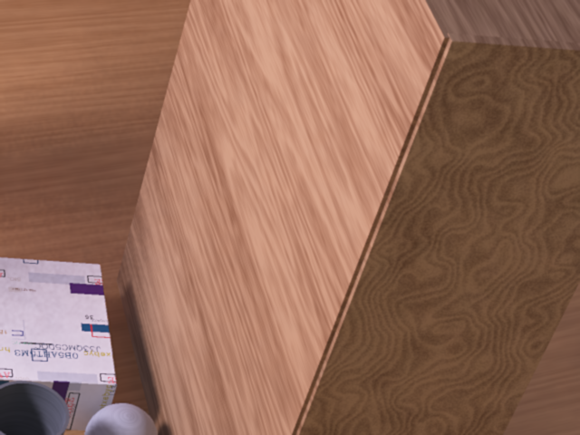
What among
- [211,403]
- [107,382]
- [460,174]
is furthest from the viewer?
[107,382]

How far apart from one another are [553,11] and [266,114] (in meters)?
0.303

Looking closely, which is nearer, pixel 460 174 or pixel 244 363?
pixel 460 174

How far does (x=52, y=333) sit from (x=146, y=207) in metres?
0.160

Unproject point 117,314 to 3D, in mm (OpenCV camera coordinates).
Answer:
(-173, 97, 1676)

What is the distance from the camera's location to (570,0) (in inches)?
42.65

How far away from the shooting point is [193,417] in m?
1.455

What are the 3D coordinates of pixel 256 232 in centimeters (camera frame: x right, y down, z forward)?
(-2.6, 1.2, 131.4)

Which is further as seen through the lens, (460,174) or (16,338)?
(16,338)

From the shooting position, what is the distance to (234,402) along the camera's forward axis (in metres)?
1.354

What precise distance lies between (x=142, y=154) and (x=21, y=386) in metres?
0.501

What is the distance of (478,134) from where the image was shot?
1064mm

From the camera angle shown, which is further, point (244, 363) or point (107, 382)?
point (107, 382)

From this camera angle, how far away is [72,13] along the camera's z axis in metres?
2.057

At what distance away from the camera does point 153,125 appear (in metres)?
1.927

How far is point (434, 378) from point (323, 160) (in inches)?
7.10

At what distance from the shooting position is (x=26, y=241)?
1.722m

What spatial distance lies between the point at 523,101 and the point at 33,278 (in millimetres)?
674

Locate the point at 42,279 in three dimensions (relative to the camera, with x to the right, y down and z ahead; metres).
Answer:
(-0.235, 0.059, 1.591)

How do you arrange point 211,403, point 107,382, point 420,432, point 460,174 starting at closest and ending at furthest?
point 460,174 < point 420,432 < point 211,403 < point 107,382

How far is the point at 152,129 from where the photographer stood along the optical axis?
1922mm

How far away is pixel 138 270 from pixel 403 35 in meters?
0.636

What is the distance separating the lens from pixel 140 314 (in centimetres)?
162.2
